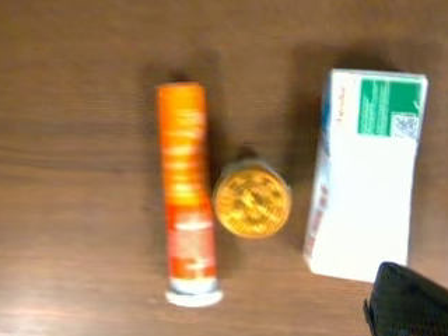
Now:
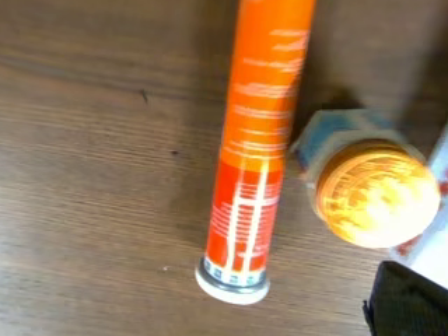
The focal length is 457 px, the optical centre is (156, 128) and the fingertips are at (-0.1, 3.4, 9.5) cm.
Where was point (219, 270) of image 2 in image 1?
[180, 283]
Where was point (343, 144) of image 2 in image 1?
[230, 174]
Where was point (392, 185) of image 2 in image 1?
[256, 190]
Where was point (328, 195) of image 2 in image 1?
[223, 206]
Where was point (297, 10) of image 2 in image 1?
[190, 99]
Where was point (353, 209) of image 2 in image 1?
[237, 211]
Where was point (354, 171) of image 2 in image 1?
[232, 186]
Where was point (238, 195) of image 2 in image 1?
[179, 223]
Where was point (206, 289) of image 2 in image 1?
[175, 301]
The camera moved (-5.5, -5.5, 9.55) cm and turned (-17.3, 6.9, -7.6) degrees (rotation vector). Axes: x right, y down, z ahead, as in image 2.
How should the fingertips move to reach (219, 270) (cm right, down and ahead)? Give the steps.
In image 1: (180, 283)
Lens distortion: small
Without the rotation = (180, 283) rotated by (17.3, -6.9, 7.6) degrees = (114, 138)
Parallax in y = 138 - 270 = -132 px
Pixels from centre = 138 - 128 = 10 px
Depth = (focal length * move down - pixels from centre * move ahead) / parallax = (457 * (-5.5) - 10 * 9.55) / (-132) = (-2513.5 - 95.5) / (-132) = -2609 / (-132) = 19.8 cm
Right of the camera = (x - centre x) * depth / focal length = (219 - 156) * 19.8 / 457 = 2.7 cm
Down from the camera = (y - centre y) * depth / focal length = (270 - 128) * 19.8 / 457 = 6.2 cm
Offset = (right, down, depth) - fingertips = (2.7, 6.2, 19.8) - (-0.1, 3.4, 9.5) = (2.8, 2.8, 10.3) cm
Would the fingertips close on that exact spot? no
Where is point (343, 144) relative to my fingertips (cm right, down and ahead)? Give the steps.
In image 1: (230, 174)
Lens distortion: small
Without the rotation = (230, 174) rotated by (17.3, -6.9, 7.6) degrees = (177, 41)
Parallax in x = 177 - 343 = -166 px
Pixels from centre = 177 - 156 = 21 px
Depth = (focal length * move right - pixels from centre * move ahead) / parallax = (457 * (-5.5) - 21 * 9.55) / (-166) = (-2513.5 - 200.55) / (-166) = -2714.05 / (-166) = 16.3 cm
Right of the camera = (x - centre x) * depth / focal length = (343 - 156) * 16.3 / 457 = 6.7 cm
Down from the camera = (y - centre y) * depth / focal length = (144 - 128) * 16.3 / 457 = 0.6 cm
Offset = (right, down, depth) - fingertips = (6.7, 0.6, 16.3) - (-0.1, 3.4, 9.5) = (6.8, -2.8, 6.8) cm
Would the fingertips close on that exact spot? no
